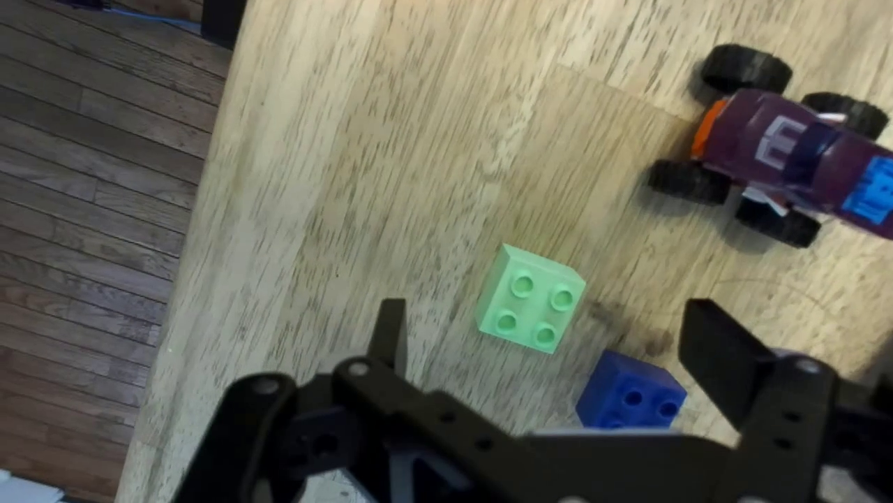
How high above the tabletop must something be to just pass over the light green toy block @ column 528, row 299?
0.9 inches
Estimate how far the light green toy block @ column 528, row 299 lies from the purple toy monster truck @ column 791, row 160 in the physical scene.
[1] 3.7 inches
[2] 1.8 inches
[1]
